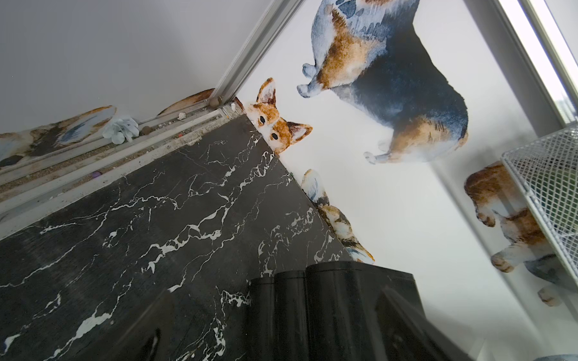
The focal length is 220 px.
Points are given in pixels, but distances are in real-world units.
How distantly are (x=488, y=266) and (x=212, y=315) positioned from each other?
0.534 meters

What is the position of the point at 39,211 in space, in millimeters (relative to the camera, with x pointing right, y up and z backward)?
(-262, -31, -210)

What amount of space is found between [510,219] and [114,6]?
0.628m

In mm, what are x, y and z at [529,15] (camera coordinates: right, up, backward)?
(282, 181, -270)

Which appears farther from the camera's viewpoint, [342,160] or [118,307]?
[342,160]

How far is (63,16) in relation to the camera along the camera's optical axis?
0.528 feet

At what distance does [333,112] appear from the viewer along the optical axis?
1.445 ft

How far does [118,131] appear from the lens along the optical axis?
1.044 feet

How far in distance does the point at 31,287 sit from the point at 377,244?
582 millimetres

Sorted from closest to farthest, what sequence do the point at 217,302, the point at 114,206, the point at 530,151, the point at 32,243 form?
the point at 32,243 → the point at 114,206 → the point at 217,302 → the point at 530,151

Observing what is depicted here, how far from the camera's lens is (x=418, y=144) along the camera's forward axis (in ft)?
1.332

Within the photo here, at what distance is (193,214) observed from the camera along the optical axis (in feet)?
1.039

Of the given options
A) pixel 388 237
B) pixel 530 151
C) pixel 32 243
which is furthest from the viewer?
pixel 388 237

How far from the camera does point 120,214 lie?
0.253 metres

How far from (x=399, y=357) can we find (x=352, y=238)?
19.68 inches

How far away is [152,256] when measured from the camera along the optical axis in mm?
259

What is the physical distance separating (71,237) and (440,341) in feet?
1.032

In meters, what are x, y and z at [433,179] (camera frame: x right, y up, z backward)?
(0.273, 0.001, -0.424)

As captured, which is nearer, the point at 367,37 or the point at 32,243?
the point at 32,243

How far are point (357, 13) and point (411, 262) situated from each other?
1.645 ft

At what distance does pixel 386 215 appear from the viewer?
1.638 ft

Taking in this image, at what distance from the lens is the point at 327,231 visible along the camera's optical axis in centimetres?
52.9

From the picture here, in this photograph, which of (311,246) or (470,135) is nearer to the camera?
(470,135)
